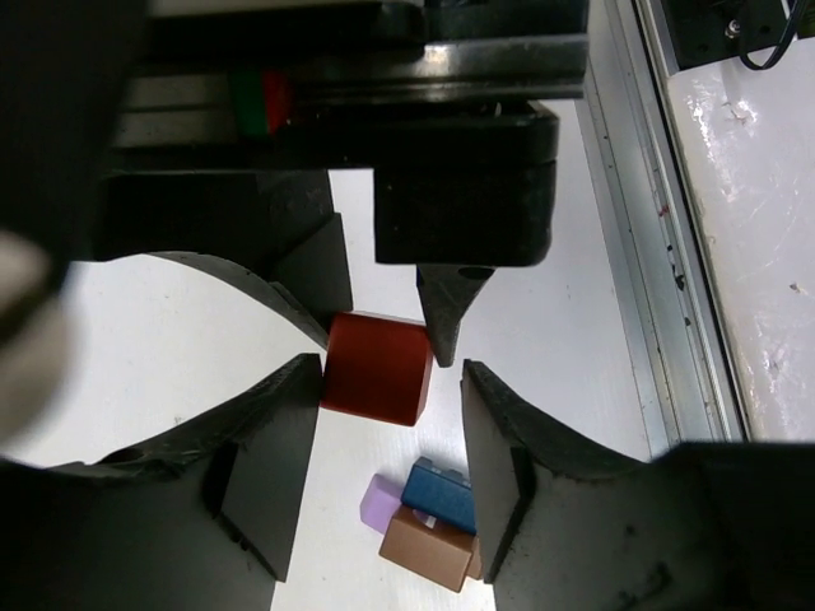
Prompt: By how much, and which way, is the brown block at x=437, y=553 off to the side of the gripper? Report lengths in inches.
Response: Close to 1.0 inches right.

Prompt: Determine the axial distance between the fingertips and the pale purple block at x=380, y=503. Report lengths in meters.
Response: About 0.042 meters along the axis.

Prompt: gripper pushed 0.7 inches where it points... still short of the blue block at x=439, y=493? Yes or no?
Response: yes

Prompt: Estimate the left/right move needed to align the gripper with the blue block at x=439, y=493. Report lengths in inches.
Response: Close to 1.1 inches right.

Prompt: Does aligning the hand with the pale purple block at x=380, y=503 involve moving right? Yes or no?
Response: no

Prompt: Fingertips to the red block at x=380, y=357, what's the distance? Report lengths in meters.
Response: roughly 0.004 meters

